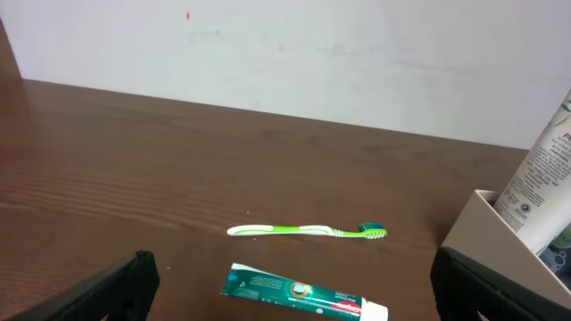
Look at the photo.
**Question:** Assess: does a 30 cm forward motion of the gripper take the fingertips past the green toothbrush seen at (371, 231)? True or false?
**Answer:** true

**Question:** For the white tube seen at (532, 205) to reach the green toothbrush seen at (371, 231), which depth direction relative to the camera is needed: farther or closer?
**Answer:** farther

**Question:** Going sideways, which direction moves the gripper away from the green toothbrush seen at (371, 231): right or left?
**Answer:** left

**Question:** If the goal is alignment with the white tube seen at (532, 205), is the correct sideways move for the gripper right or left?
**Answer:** right

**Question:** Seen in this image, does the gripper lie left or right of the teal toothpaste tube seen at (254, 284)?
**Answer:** right

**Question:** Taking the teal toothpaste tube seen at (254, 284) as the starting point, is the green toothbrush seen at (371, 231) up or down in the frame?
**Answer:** up

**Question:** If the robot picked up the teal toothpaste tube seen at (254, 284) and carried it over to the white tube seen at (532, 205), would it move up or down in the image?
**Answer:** up

